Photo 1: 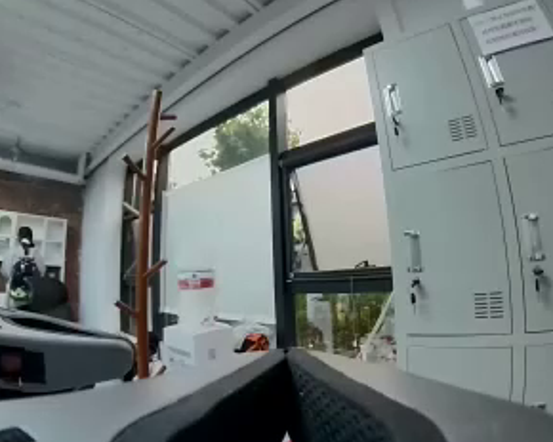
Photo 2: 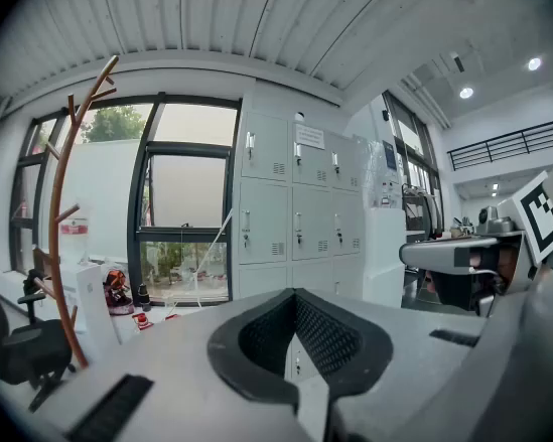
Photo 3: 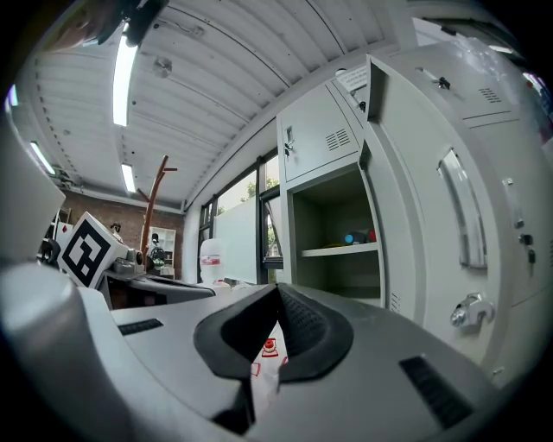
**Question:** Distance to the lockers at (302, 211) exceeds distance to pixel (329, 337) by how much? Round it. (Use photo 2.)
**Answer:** 0.8 m.

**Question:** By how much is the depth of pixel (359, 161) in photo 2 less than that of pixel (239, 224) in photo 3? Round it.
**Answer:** 1.0 m.

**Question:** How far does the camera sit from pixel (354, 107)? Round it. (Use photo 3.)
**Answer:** 0.3 m.

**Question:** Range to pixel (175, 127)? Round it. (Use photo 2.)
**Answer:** 1.3 m.

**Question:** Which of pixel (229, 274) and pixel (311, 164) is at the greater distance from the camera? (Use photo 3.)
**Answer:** Pixel (229, 274).

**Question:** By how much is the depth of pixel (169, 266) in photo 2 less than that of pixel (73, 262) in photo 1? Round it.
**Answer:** 2.3 m.

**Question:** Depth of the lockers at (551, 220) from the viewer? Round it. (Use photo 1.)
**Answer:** 0.5 m.

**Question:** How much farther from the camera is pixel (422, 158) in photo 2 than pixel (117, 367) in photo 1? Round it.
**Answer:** 2.8 m.

